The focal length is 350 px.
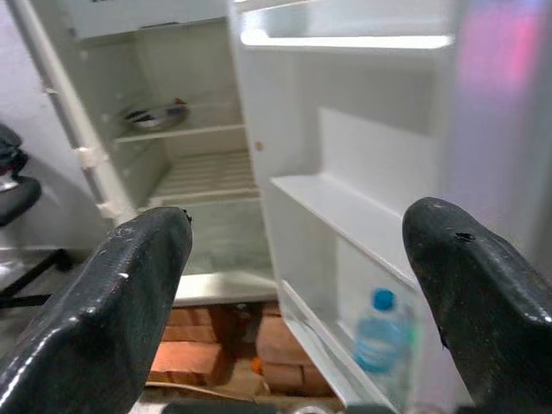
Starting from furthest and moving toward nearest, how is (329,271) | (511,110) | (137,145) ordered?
(137,145) > (329,271) > (511,110)

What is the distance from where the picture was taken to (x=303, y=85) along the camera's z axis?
1.601 ft

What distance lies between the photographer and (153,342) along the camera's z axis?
0.077 m

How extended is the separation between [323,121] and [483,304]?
0.438 metres

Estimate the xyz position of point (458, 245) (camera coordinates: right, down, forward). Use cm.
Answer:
(3.8, 0.8, 7.5)

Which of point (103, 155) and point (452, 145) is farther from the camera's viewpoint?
point (103, 155)

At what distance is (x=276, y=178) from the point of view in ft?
1.824

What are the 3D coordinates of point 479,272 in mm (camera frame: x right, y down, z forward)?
(39, 13, 68)

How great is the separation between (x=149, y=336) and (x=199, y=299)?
0.860 meters

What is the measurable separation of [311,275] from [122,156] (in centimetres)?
52.6

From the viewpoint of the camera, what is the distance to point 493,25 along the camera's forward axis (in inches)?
7.62

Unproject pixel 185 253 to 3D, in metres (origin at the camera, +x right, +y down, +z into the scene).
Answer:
(-0.026, 0.013, 0.101)

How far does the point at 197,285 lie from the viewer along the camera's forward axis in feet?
3.019

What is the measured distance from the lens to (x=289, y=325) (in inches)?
27.38

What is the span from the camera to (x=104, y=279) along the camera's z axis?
6.2 cm

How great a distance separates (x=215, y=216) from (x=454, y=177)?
0.691m

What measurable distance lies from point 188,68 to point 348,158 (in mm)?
645

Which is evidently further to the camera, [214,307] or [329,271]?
[214,307]

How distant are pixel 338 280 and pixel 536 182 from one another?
42.3 cm

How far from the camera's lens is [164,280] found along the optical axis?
0.081m

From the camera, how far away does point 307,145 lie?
0.534 m

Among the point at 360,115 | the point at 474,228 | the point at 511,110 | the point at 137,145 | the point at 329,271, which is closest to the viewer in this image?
the point at 474,228

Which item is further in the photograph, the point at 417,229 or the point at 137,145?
the point at 137,145
